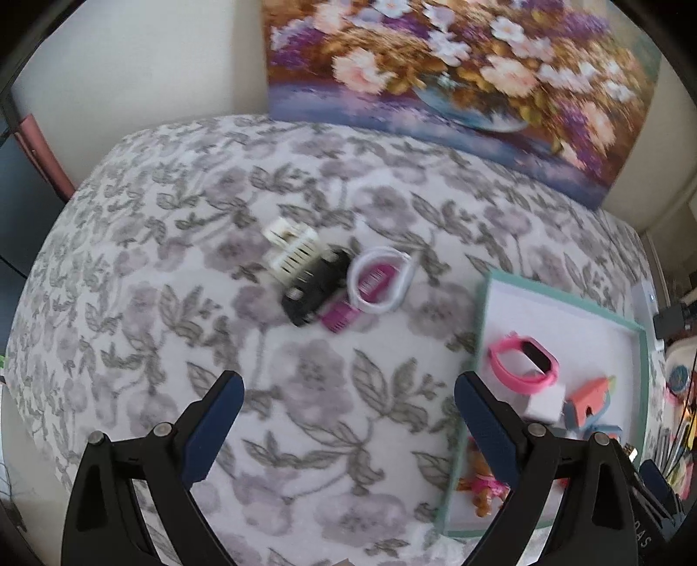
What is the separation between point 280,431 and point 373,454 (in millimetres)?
77

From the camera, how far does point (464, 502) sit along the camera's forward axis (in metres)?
0.16

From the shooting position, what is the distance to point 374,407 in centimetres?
20.2

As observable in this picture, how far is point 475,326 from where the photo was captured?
228 mm

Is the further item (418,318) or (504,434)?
(418,318)

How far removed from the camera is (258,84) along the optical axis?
36.0 cm

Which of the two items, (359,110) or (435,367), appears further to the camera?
(359,110)

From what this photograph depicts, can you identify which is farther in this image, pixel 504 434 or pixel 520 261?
pixel 520 261

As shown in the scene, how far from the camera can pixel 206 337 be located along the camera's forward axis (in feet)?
0.73

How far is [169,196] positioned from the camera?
303 millimetres

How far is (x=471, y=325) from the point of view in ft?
0.75

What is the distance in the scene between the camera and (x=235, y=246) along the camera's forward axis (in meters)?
0.26

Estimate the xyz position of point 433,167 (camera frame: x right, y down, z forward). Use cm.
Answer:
(11.4, -17.6, 31.3)

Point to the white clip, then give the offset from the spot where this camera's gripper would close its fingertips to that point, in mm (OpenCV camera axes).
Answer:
(290, 247), offset (-46, -78, 83)

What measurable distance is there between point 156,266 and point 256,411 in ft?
0.68

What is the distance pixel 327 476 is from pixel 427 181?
0.33 meters

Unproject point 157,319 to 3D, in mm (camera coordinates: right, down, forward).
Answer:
(-200, 21, 229)

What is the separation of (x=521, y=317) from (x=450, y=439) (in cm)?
13.8
